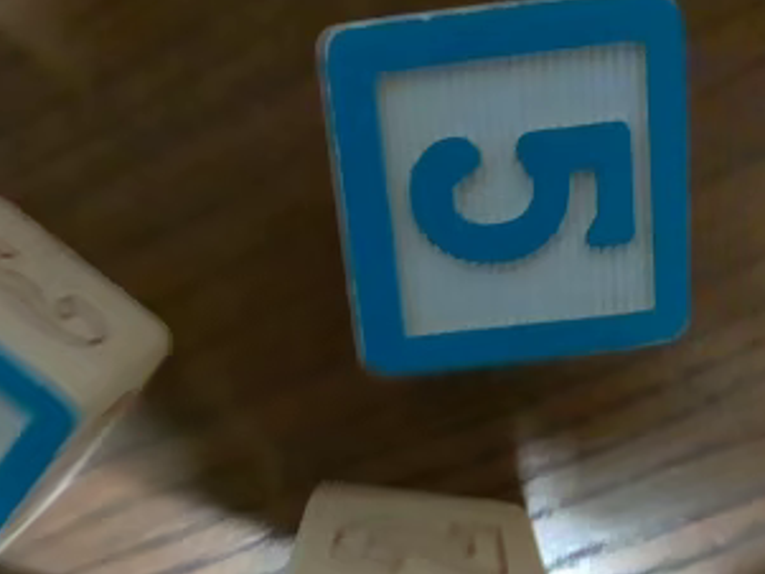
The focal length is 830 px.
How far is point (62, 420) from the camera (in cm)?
7.7
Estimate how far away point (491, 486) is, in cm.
11.2
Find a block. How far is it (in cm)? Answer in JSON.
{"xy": [509, 102], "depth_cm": 6.9}
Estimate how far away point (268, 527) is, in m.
0.114
